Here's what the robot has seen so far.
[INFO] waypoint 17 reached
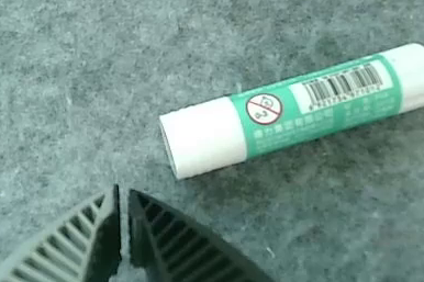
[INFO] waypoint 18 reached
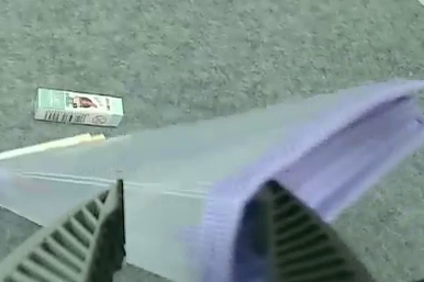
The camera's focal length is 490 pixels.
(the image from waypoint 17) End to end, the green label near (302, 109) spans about 4.6 centimeters.
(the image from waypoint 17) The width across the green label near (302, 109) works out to 1.8 centimeters.
